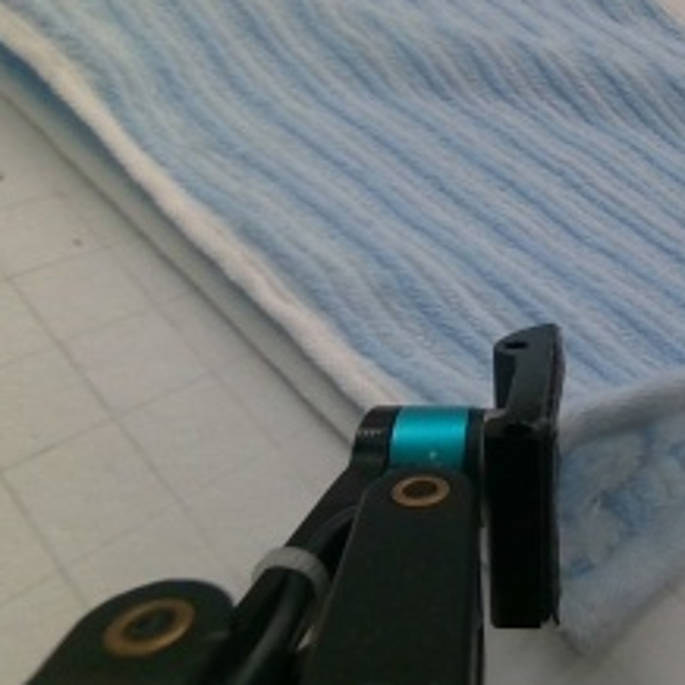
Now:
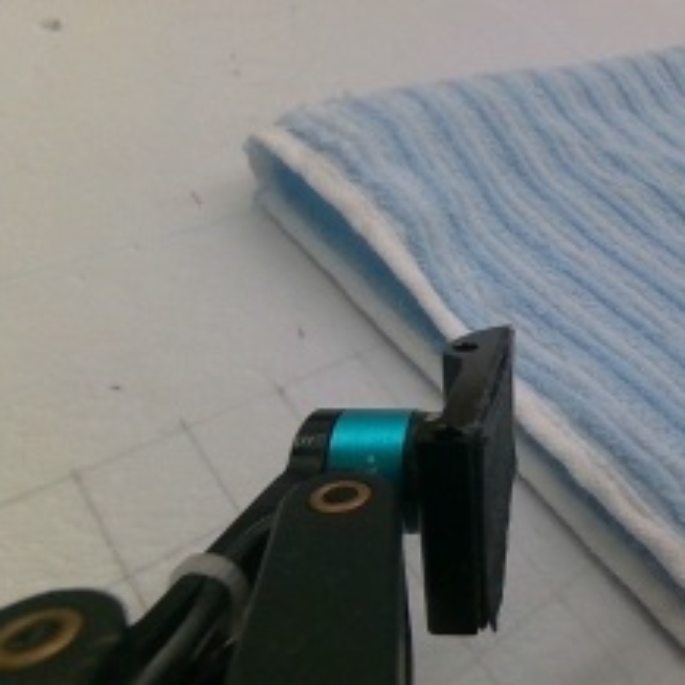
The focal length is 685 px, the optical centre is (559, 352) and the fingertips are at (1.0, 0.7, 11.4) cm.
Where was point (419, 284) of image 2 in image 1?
[109, 127]
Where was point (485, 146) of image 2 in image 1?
[219, 11]
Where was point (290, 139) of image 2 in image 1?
out of view
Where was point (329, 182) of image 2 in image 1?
[19, 35]
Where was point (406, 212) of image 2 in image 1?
[99, 60]
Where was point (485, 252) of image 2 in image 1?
[200, 106]
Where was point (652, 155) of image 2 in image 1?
[416, 16]
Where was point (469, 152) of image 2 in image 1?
[198, 16]
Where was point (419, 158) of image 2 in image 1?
[132, 17]
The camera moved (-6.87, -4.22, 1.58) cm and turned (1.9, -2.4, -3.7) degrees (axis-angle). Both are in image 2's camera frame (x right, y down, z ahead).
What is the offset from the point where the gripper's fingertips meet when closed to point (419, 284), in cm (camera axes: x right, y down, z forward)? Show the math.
Same point in image 1: (109, 127)
Lens distortion: small
With the camera's turn undone = (109, 127) rotated by (-1.9, 2.4, 3.7) degrees = (167, 131)
Shift in x = 167 - 419 = -252 px
Pixels from centre = 167 - 559 = -392 px
Depth = (focal length * move right - pixels from centre * move ahead) / shift = (685 * (-6.87) - (-392) * 1.58) / (-252) = (-4705.95 - (-619.36)) / (-252) = -4086.59 / (-252) = 16.2 cm
Right of the camera = (x - centre x) * depth / focal length = (419 - 559) * 16.2 / 685 = -3.3 cm
Down from the camera = (y - centre y) * depth / focal length = (284 - 352) * 16.2 / 685 = -1.6 cm
From the fingertips = (right, down, depth) - fingertips = (-3.3, -1.6, 16.2) - (1.0, 0.7, 11.4) = (-4.3, -2.3, 4.8) cm
Between the fingers? no
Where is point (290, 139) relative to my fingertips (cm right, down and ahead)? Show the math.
Same point in image 1: out of view, so can't triangulate
Estimated depth ≈ 18.3 cm
Right of the camera = (x - centre x) * depth / focal length = (290 - 559) * 18.3 / 685 = -7.2 cm
Down from the camera = (y - centre y) * depth / focal length = (139 - 352) * 18.3 / 685 = -5.7 cm
From the fingertips = (right, down, depth) - fingertips = (-7.2, -5.7, 18.3) - (1.0, 0.7, 11.4) = (-8.2, -6.4, 6.9) cm
Between the fingers? no
